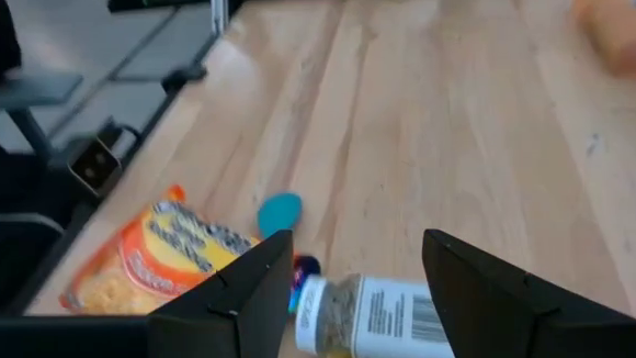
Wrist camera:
I need to know which is nearer the camera, the blue spoon at (280,212) or the white label at (378,316).
The white label is closest.
I need to know which is nearer the camera, the surface at (132,32) or the surface at (177,166).
The surface at (177,166) is closest.
I need to know which is nearer the camera, the surface at (24,21) or the surface at (315,56).
The surface at (315,56) is closest.
I need to know which is nearer the camera, the surface at (94,347) or the surface at (316,247).
The surface at (94,347) is closest.
